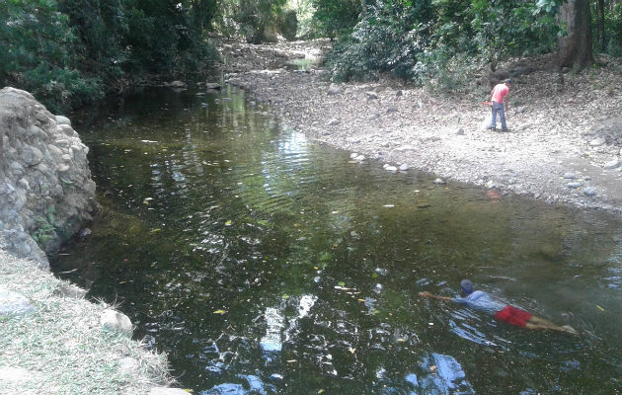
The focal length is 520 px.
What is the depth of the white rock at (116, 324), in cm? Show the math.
Opposite edges: (100, 316), (133, 327)
Physical size ≈ 27.3 cm
Size in pixels = √((133 − 100)² + (327 − 316)²) = 35 px
Distance = focal length × physical size ÷ size in pixels = 520 × 27.3 ÷ 35 = 405.6 cm
